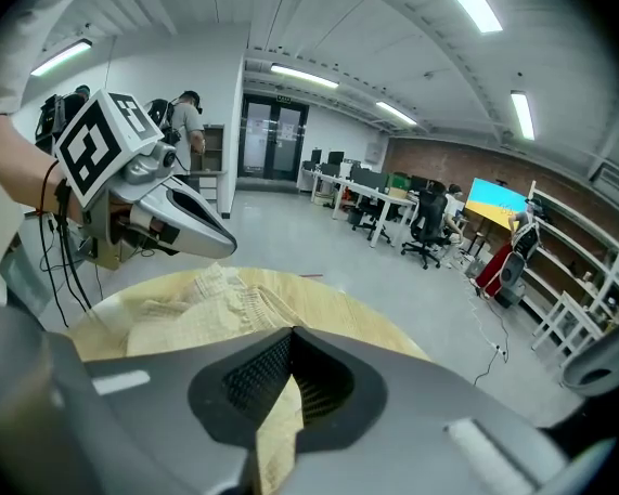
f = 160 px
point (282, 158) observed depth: 4.56 metres
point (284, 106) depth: 3.77 metres
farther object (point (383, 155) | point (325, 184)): Point (383, 155)
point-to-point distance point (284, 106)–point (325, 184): 2.65 metres
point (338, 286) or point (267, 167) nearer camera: Point (338, 286)
